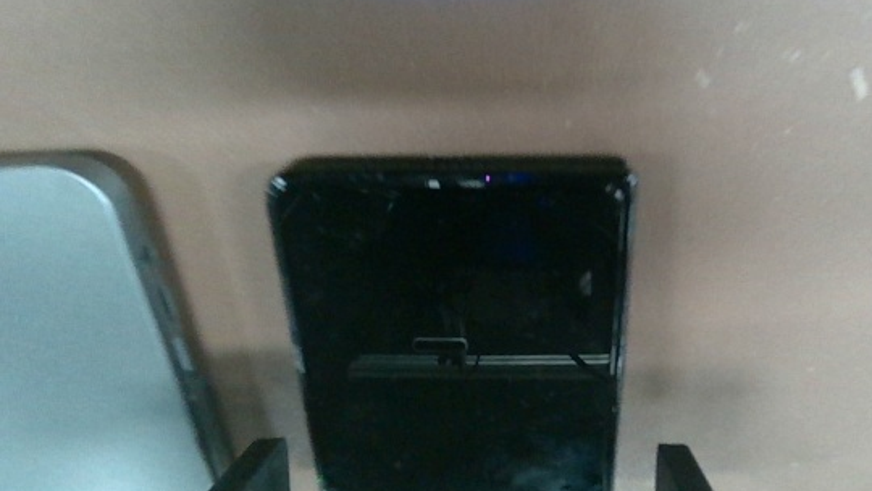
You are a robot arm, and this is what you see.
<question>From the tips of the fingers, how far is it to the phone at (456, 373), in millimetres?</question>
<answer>46 mm away.</answer>
